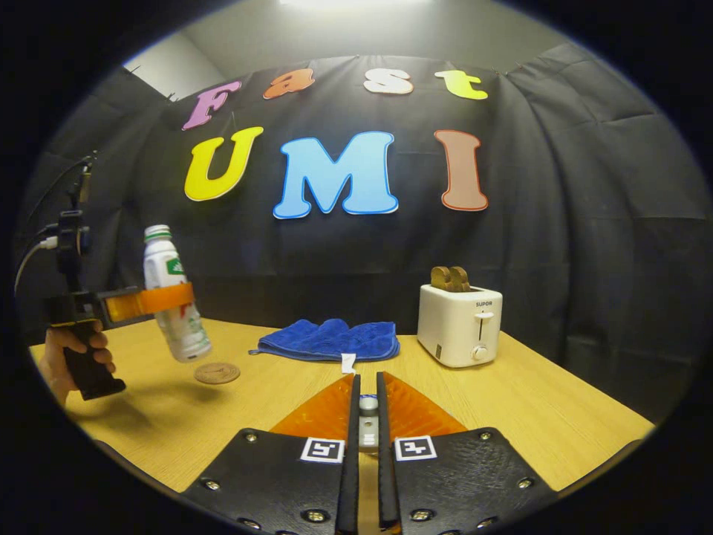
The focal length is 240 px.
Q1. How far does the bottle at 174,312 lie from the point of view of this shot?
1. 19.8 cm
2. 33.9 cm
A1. 1

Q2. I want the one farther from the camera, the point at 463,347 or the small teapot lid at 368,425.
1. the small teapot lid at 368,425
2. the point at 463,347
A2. 2

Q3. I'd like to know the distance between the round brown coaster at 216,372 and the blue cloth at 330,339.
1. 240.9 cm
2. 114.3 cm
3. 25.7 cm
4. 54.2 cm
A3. 3

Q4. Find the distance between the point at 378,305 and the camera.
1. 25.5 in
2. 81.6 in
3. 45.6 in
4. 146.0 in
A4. 1

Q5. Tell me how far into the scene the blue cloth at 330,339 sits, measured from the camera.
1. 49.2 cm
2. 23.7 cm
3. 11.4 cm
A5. 1

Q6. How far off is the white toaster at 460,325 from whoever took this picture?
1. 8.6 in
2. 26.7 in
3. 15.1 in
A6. 3

